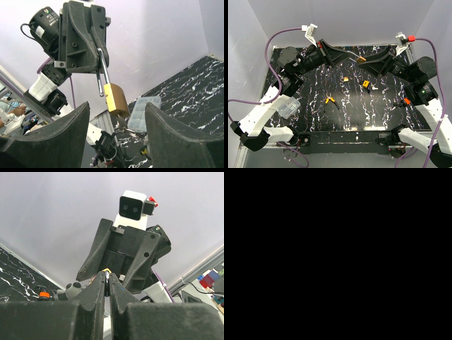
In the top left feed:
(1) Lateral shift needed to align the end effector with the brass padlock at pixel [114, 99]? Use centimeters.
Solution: Right: 0.4 centimetres.
